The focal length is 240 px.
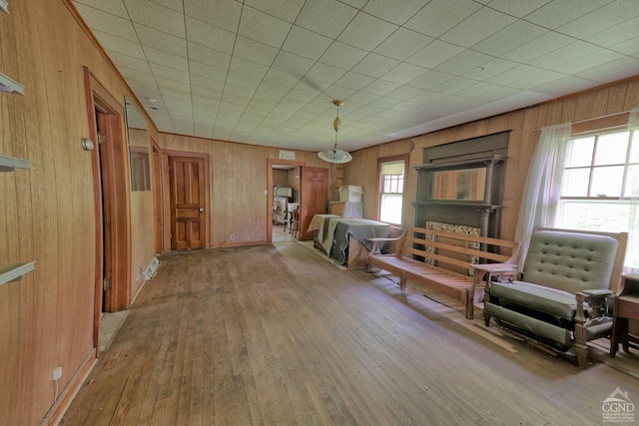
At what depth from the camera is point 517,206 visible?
311cm

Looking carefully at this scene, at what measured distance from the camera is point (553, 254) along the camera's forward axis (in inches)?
98.9

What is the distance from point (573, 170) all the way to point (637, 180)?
54cm

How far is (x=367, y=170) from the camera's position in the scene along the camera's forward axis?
19.5 ft

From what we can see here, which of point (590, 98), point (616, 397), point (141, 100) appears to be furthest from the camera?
point (141, 100)

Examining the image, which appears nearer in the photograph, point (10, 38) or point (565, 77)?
point (10, 38)

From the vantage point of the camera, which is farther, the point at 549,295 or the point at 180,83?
the point at 180,83

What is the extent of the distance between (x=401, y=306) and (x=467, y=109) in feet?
8.77

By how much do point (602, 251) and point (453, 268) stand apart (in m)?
1.71

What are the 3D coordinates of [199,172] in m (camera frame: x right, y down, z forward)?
(-2.65, -0.90, 5.39)

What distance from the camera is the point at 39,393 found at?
1226 millimetres

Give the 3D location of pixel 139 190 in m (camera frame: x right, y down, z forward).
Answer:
(-2.30, -0.29, 3.12)

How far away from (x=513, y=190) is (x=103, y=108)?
15.2ft

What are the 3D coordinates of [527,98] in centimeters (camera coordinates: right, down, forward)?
(239, -132, 280)

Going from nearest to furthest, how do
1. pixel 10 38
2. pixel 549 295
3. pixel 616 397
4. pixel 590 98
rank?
pixel 10 38 < pixel 616 397 < pixel 549 295 < pixel 590 98

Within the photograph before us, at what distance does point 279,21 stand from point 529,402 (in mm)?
2990

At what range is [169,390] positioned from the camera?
160 centimetres

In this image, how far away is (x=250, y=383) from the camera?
1.67 metres

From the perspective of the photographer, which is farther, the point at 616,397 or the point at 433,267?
the point at 433,267

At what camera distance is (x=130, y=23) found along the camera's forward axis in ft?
5.67

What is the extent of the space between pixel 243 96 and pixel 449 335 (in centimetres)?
343

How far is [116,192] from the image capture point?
2479mm

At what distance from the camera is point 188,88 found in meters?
2.80
